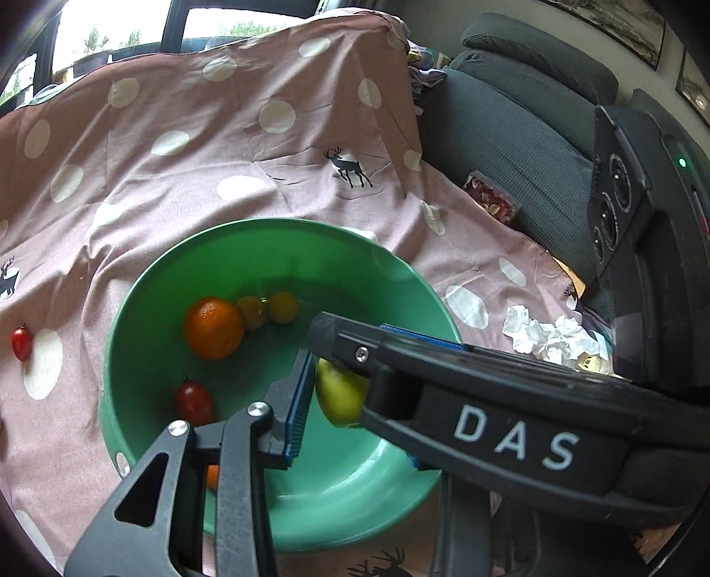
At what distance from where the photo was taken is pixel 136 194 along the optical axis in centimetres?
25.3

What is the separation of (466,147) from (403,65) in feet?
0.776

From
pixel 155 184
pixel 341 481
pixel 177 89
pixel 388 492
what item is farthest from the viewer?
pixel 177 89

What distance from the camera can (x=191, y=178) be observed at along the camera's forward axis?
1.019 feet

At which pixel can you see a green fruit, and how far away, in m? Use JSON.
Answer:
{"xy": [342, 395], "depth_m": 0.099}

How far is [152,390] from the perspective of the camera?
0.395 ft

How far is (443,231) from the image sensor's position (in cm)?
44.0

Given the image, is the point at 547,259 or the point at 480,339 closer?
the point at 480,339

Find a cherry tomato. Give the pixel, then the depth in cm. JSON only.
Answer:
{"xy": [193, 402], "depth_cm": 13.6}

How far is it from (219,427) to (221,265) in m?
0.135

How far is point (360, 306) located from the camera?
224mm

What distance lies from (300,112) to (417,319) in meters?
0.429

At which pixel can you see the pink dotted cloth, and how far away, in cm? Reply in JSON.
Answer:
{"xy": [222, 133], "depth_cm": 36.7}

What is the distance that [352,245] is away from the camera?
7.88 inches

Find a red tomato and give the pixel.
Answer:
(21,342)

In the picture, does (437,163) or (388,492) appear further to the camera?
(437,163)

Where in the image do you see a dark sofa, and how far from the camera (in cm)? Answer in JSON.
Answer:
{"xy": [510, 133], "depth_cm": 48.8}

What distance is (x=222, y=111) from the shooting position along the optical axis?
362 millimetres

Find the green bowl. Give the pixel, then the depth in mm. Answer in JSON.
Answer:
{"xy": [284, 222], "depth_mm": 190}

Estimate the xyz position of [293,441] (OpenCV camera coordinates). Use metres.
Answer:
(-0.019, 0.046, 0.072)

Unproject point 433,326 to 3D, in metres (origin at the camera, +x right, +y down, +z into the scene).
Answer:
(0.051, 0.024, 0.173)

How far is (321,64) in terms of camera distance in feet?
1.270

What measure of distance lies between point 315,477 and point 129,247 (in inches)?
10.10
